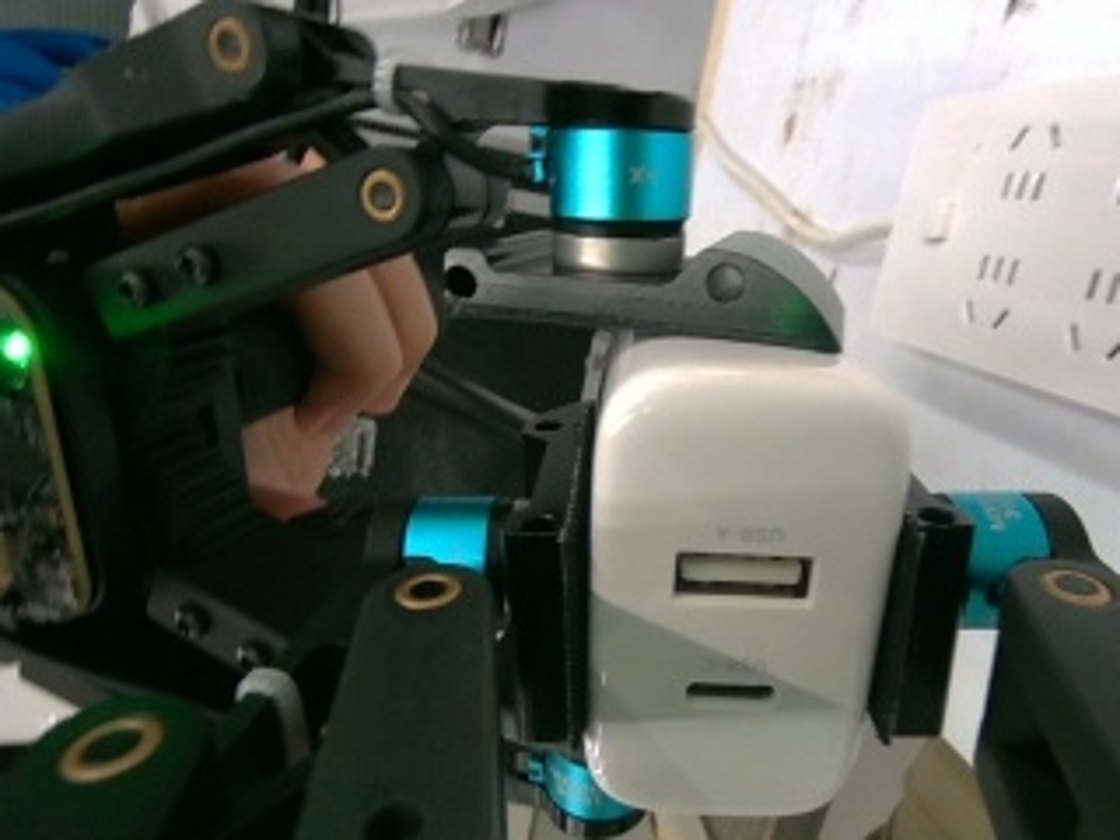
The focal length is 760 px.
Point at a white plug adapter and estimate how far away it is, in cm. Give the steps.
Location: (754, 446)
Endpoints: (592, 565), (884, 597)
Size in pixels = sqrt((884 - 592)^2 + (597 - 565)^2) = 294 px
Actual size ≈ 2.2 cm
Depth = focal length * actual size / size in pixels = 760 * 2.2 / 294 = 5.7 cm
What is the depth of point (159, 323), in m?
0.076
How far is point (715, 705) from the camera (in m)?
0.060
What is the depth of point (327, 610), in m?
0.094
